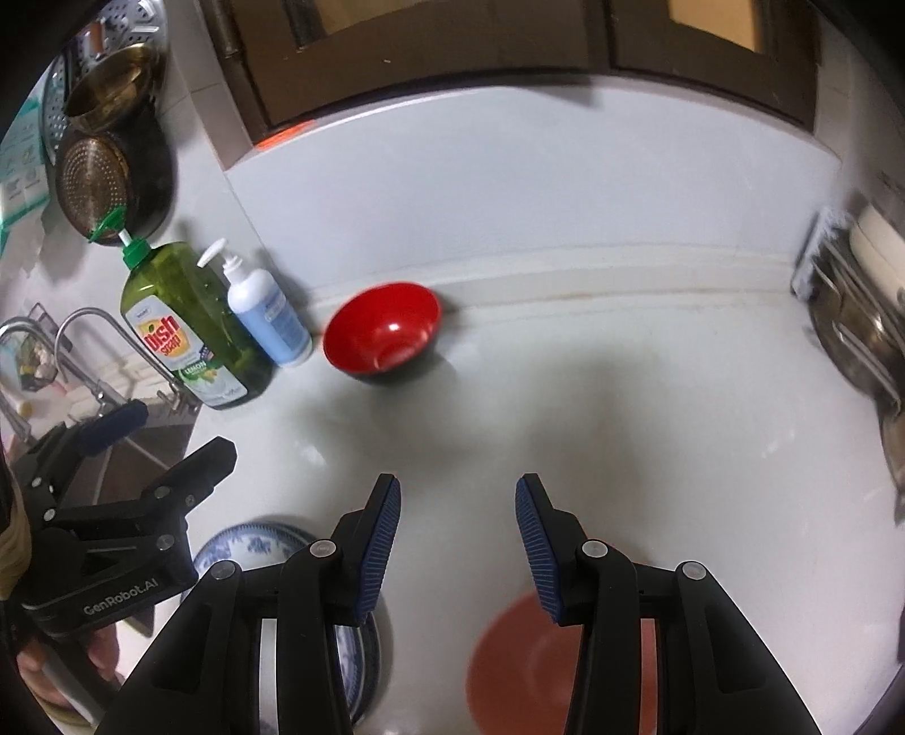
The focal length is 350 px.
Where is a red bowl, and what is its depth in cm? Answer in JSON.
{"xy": [391, 323], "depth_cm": 36.1}
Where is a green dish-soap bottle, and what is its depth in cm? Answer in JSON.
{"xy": [174, 302], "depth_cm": 24.6}
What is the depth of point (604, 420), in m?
0.29
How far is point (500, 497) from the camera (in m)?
0.27
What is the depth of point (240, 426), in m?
0.36
